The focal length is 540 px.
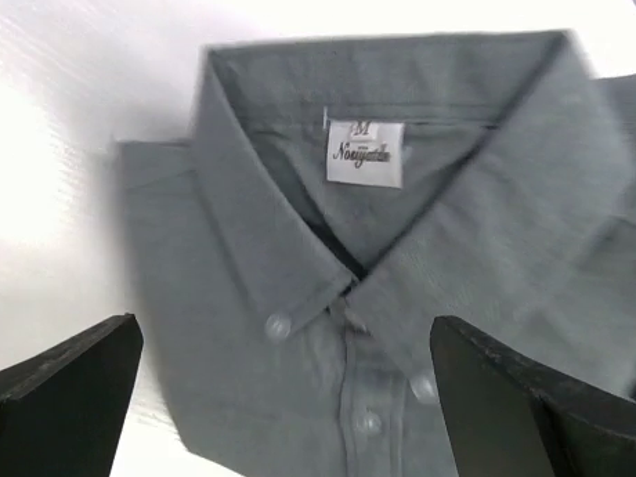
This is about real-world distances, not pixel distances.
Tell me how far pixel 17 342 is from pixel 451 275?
231mm

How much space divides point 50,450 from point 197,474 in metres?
0.275

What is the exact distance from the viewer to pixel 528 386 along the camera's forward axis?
91 mm

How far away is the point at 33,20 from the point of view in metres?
0.283

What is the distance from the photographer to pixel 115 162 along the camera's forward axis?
30.8cm

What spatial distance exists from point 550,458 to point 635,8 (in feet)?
2.134

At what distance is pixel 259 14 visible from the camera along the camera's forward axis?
0.353 meters

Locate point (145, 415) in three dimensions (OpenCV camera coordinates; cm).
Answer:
(-10.6, 10.9, 32.4)

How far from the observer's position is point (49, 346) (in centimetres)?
29.3

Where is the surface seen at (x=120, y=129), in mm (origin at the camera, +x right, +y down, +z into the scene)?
(-113, -62, 310)

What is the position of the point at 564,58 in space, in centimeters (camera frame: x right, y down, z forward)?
(7.5, -5.4, 16.7)

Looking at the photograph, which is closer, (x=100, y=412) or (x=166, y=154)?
(x=100, y=412)

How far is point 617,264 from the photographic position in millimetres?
189

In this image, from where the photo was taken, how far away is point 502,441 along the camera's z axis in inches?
3.79

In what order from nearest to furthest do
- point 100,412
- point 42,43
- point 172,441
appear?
point 100,412
point 42,43
point 172,441

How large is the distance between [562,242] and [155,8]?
25.8cm

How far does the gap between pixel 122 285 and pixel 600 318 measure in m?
0.247

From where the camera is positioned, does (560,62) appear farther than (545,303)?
No

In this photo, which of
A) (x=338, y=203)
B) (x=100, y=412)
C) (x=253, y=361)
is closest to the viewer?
(x=100, y=412)

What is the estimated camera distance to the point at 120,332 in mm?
134

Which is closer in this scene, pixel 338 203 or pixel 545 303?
pixel 545 303

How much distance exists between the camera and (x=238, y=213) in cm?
23.2

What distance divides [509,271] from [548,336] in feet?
0.096
